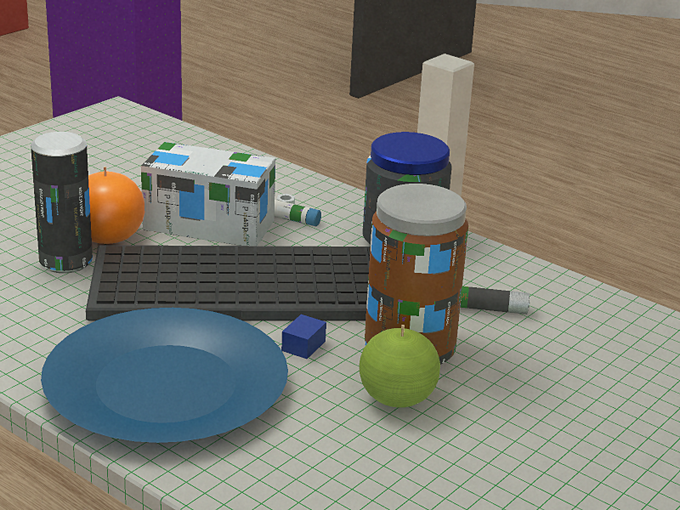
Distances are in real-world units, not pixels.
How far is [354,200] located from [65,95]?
173.1 centimetres

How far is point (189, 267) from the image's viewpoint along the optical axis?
127.4cm

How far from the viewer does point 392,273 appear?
43.84 inches

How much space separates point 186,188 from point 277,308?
19.9cm

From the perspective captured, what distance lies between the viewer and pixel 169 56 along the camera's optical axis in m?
2.908

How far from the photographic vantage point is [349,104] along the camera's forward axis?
3.793 m

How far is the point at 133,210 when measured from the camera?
51.83 inches

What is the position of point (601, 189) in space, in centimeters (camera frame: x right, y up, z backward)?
(67.9, 17.1, -334.8)

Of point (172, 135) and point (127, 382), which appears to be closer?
point (127, 382)

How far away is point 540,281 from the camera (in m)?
1.316

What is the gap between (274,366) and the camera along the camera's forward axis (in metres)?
1.126

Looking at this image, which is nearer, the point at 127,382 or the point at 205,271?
the point at 127,382

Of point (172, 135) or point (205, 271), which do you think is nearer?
point (205, 271)

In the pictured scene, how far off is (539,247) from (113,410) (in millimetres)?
2076

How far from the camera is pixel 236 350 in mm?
1157

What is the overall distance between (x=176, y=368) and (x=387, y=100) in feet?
9.098

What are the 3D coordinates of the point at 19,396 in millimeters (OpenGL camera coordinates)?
(-272, -120, -1095)
